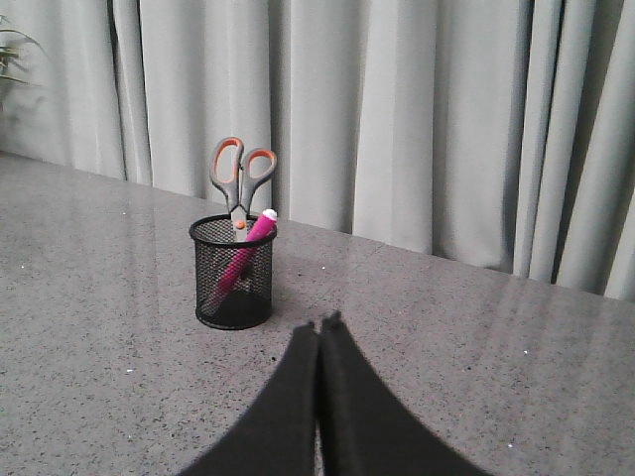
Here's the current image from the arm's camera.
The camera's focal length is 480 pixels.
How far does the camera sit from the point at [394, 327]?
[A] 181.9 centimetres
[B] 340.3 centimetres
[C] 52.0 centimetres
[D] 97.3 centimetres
C
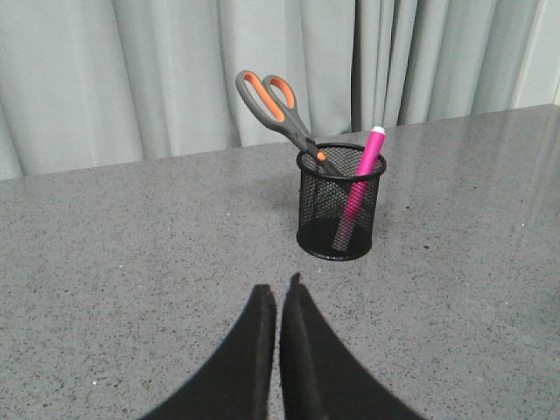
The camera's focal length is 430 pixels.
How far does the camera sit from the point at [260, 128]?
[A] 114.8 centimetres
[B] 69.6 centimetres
B
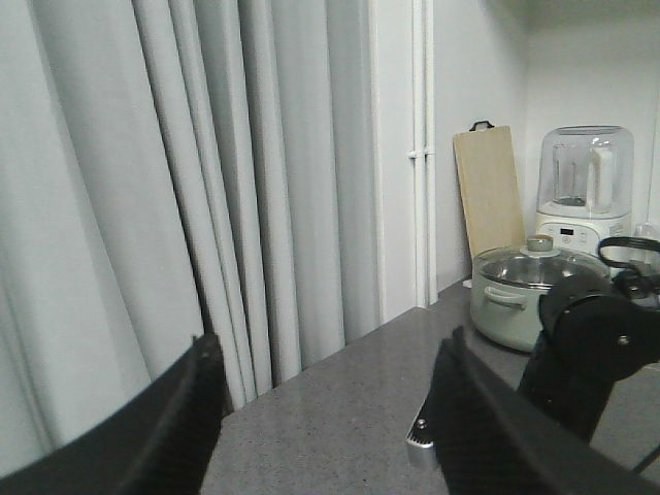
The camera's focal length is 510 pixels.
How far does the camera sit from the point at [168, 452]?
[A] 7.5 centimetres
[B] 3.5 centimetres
A
